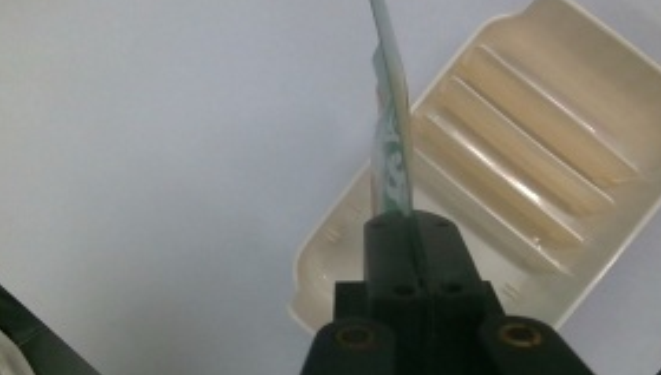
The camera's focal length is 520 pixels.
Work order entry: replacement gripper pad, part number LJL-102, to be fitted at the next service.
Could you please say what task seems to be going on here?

The gripper seems to be moving a thin packet to or from a tray.

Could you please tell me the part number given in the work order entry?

The part number is LJL-102.

what depth is the ribbed cream tray at (619, 107) at
(Unit: millimeters) Leave out the unit.

328

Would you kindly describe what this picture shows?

A black gripper holds a thin, flat packet with green printing above a cream ribbed tray on a pale surface.

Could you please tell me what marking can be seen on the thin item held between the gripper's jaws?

A green printed pattern

